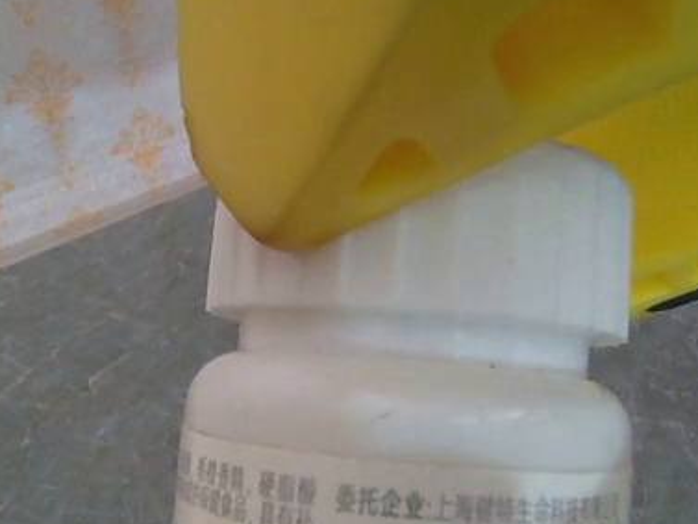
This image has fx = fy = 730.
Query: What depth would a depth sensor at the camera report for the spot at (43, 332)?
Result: 45.6 centimetres
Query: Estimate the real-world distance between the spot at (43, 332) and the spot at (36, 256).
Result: 9.6 centimetres
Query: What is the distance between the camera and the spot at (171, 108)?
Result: 63.0 centimetres
